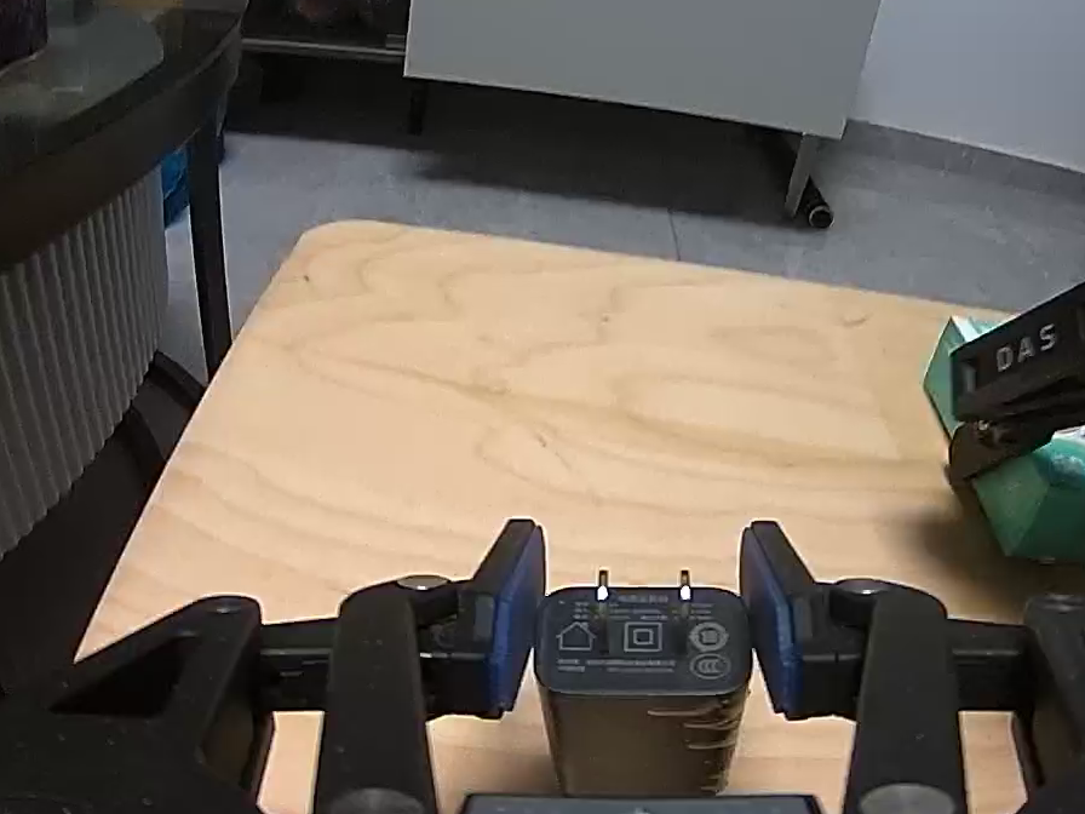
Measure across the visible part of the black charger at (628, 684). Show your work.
Actual size ≈ 2.8 cm
Edges: (537, 682), (748, 687)
Apparent size = √((748 − 537)² + (687 − 682)²) = 211 px
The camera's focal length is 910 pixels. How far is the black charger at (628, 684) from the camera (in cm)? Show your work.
Distance from the camera = focal length × actual size ÷ apparent size = 910 × 2.8 ÷ 211 = 12.1 cm
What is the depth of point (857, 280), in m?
1.304
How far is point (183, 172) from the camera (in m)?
1.092
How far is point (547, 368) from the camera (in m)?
0.326
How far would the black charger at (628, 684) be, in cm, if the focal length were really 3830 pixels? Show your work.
Distance from the camera = focal length × actual size ÷ apparent size = 3830 × 2.8 ÷ 211 = 50.8 cm
